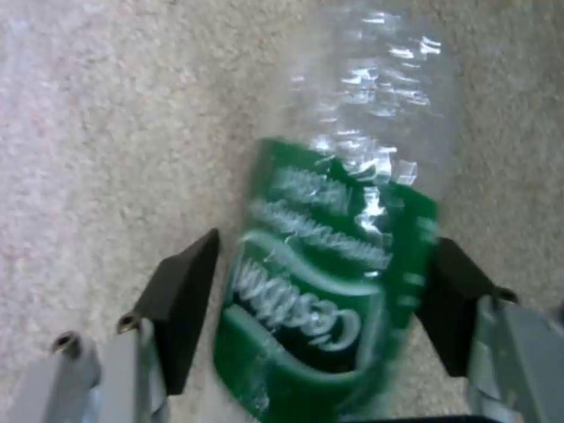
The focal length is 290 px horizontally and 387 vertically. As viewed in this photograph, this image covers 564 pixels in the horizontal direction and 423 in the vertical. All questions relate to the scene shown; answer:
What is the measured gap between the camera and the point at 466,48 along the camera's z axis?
14.0 centimetres

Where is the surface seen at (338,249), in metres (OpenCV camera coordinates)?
(0.018, 0.009, 0.092)

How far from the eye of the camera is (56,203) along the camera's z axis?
12.3 centimetres

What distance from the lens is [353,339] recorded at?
0.297 feet

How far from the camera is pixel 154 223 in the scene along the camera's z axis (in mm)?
126

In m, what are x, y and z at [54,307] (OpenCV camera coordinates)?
(-0.096, 0.030, 0.122)

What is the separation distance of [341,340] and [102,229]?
0.104m

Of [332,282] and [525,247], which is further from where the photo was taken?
[525,247]

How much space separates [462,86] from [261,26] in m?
0.098

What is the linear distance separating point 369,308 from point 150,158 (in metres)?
0.100

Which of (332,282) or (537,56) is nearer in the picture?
(332,282)

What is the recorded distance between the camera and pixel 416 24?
13.7 cm

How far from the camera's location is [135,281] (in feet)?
0.412

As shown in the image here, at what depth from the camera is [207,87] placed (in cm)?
13.0

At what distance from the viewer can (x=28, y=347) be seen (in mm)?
121

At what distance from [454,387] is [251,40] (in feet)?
0.501

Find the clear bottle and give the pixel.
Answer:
(347,246)
